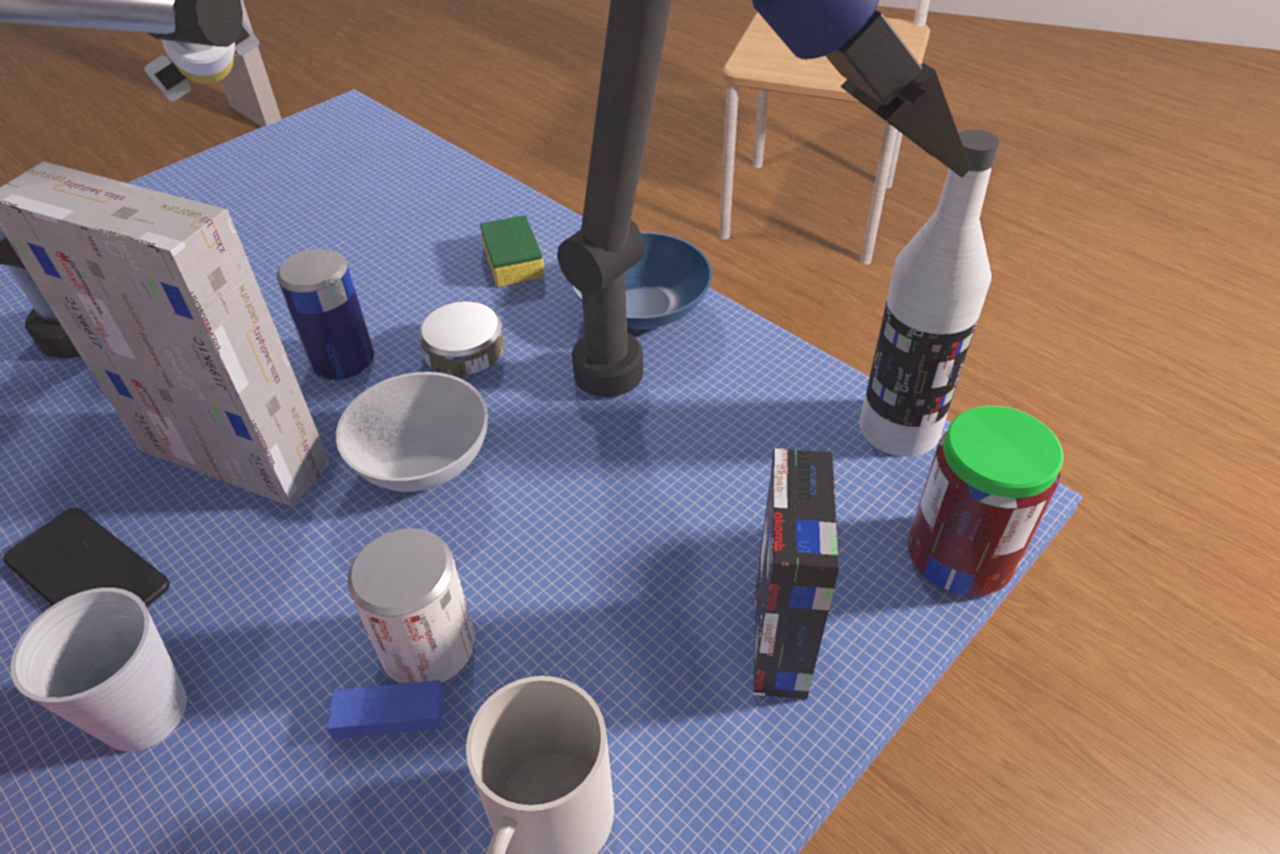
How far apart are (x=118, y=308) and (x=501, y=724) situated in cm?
43.6

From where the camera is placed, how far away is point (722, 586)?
29.58 inches

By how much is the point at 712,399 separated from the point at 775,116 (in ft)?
7.373

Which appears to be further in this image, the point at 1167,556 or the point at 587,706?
the point at 1167,556

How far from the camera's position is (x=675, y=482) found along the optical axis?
830 mm

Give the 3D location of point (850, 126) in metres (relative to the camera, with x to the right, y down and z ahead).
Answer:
(0.661, -0.943, 2.846)

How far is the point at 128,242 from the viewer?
0.630m

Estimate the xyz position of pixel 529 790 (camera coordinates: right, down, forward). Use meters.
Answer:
(-0.077, 0.254, 0.634)

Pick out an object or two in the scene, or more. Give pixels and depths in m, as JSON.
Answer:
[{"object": "can", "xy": [461, 339], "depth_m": 0.920}, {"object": "bowl", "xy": [413, 431], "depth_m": 0.873}]

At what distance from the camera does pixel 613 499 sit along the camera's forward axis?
81.7 centimetres

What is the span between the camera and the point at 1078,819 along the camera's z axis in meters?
1.382

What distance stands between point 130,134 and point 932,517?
9.990 feet

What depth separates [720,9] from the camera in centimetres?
348.4

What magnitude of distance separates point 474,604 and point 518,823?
23.7 cm

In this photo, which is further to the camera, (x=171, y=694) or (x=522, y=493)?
(x=522, y=493)

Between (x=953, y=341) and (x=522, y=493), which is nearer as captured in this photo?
(x=953, y=341)

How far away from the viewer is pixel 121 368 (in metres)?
0.766

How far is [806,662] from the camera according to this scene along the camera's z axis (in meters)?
0.641
